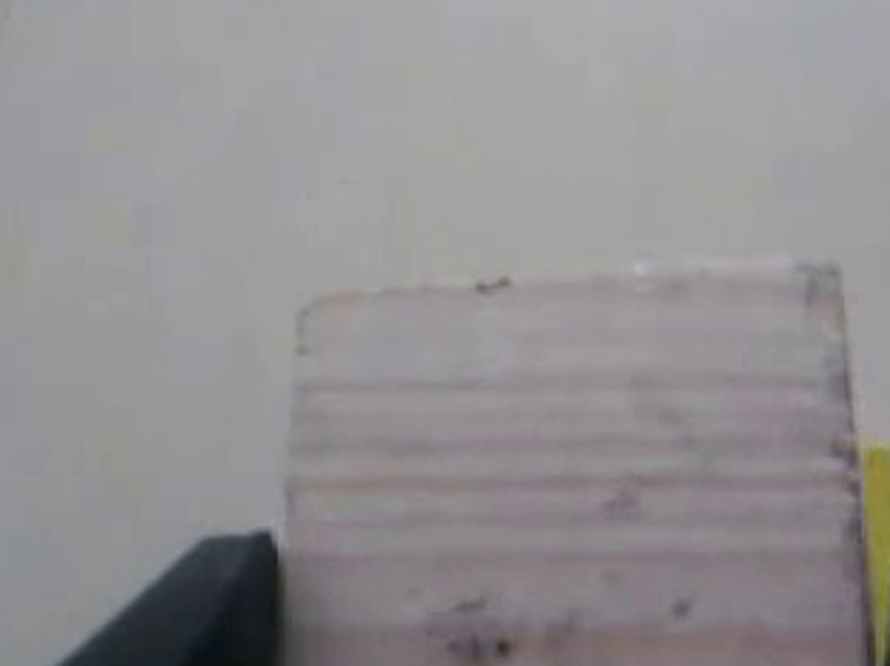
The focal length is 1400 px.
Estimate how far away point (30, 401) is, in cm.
38.5
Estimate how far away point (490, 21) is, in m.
0.405
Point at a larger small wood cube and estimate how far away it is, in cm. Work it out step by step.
Pixel: (579, 601)
Edge pixels: (286, 566), (862, 559)
Size in the image = √((862 − 286)² + (566 − 559)²) = 576 px
True size ≈ 4.7 cm
Distance from the camera = focal length × true size ÷ size in the image = 1400 × 4.7 ÷ 576 = 11.4 cm
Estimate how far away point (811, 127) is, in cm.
37.2
